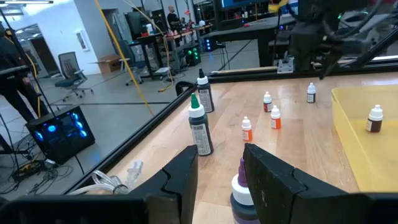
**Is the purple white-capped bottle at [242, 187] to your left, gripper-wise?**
no

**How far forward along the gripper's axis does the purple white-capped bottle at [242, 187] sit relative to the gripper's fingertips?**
Close to 7.8 cm.

